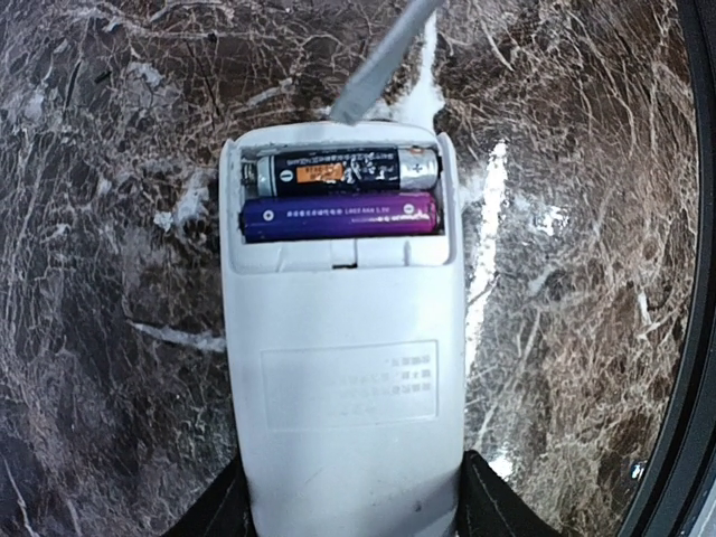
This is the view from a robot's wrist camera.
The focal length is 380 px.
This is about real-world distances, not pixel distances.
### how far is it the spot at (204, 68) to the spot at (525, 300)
roughly 11.4 cm

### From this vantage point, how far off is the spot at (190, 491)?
roughly 9.7 cm

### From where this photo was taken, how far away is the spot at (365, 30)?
roughly 9.8 cm

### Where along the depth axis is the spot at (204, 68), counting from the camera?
roughly 9.7 cm

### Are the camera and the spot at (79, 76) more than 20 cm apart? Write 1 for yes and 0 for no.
0

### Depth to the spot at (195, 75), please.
roughly 9.7 cm

